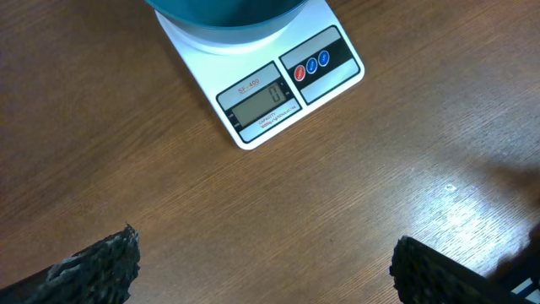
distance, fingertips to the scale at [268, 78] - 20.4 centimeters.
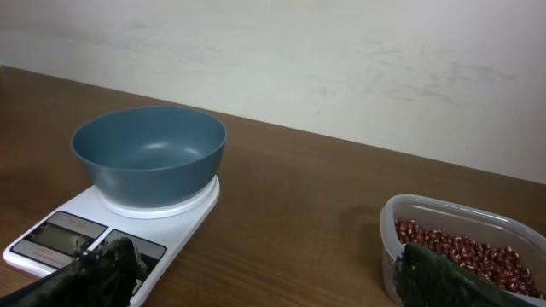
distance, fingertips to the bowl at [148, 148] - 34.8 centimeters.
